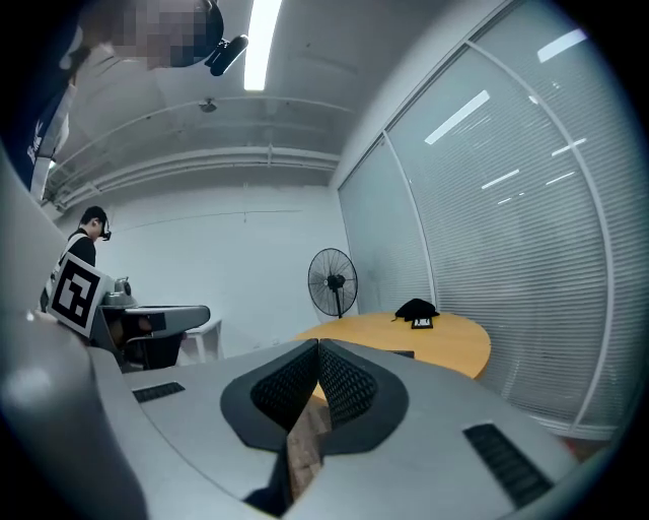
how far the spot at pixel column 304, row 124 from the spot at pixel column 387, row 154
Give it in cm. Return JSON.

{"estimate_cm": 158}

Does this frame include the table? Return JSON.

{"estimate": true}

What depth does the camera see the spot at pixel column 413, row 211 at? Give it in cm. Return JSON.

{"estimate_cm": 109}

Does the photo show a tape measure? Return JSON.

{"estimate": false}

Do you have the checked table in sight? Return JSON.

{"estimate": false}

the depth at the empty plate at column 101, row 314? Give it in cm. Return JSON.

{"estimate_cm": null}

